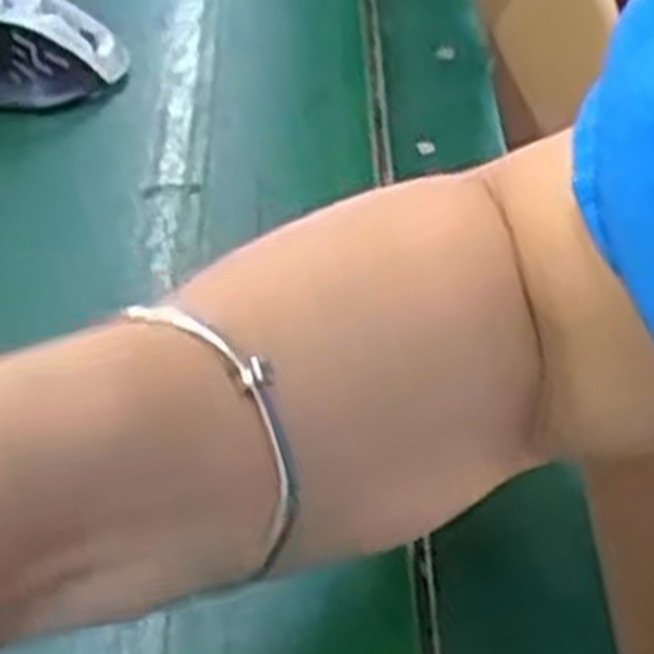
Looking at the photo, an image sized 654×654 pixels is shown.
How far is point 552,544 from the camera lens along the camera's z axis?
1.256 feet

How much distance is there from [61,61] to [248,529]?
0.369 m

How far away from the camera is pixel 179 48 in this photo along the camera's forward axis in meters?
0.637

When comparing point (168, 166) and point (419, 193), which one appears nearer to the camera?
point (419, 193)

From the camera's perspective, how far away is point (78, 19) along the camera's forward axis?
60.2 cm

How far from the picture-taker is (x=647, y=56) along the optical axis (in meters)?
0.294

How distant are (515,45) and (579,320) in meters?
0.389

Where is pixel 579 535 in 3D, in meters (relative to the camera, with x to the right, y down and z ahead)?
(0.070, 0.058, 0.384)

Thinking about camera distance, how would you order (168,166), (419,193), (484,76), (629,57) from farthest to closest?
(484,76) → (168,166) → (419,193) → (629,57)

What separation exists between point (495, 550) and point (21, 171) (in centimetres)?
29.3

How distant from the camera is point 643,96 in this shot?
0.945 ft

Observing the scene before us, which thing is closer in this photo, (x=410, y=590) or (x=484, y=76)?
(x=410, y=590)

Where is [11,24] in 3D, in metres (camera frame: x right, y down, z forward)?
(-0.131, -0.125, 0.578)

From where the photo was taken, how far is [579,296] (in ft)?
1.104

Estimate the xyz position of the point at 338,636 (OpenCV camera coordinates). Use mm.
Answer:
(3, 85, 374)

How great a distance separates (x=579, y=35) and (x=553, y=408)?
0.388 meters

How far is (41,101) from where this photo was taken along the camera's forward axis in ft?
1.916

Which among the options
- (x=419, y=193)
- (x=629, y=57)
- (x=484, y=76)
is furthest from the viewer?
(x=484, y=76)

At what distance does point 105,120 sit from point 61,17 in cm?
4.9

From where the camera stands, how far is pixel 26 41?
0.581 m

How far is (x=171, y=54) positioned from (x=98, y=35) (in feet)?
0.127

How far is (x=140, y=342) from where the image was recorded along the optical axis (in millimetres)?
256
